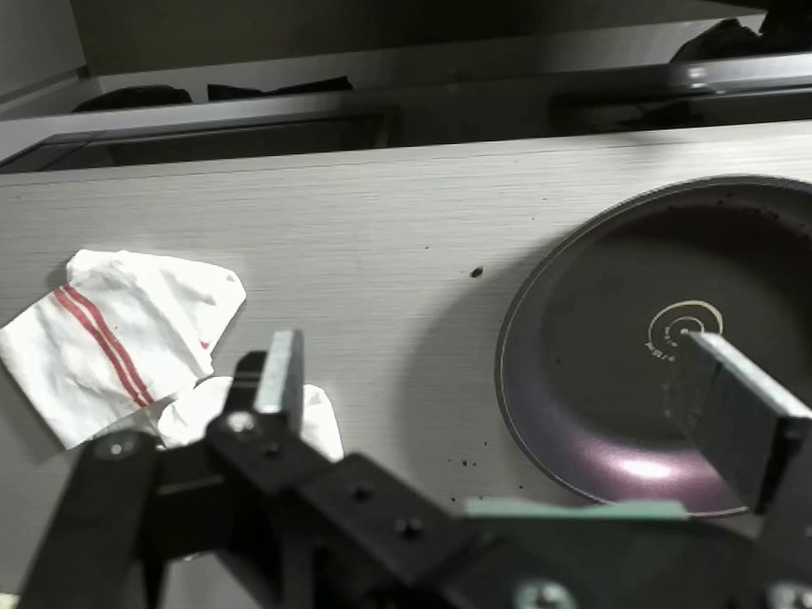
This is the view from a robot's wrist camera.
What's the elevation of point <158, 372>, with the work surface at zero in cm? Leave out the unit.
3.4
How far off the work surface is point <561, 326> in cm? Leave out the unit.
0.0
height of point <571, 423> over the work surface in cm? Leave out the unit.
1.7
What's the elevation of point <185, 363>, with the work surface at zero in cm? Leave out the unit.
3.5
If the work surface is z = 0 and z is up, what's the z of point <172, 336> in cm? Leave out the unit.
3.4
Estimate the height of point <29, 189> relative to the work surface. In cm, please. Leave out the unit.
0.0
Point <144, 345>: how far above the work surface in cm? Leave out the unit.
2.7
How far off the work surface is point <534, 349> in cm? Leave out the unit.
1.7
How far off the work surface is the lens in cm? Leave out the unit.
53.3
